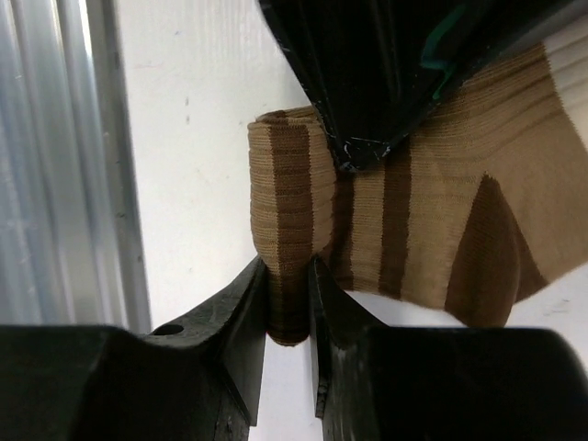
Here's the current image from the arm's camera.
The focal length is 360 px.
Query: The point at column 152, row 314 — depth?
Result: The camera is 8.2 in from the point at column 152, row 314.
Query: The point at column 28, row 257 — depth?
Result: The camera is 8.6 in from the point at column 28, row 257.
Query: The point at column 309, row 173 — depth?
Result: The camera is 4.9 in from the point at column 309, row 173.
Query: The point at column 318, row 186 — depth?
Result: The camera is 5.0 in from the point at column 318, row 186.
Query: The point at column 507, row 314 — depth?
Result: The camera is 5.4 in from the point at column 507, row 314.
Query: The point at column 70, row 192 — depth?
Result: The camera is 7.8 in from the point at column 70, row 192.
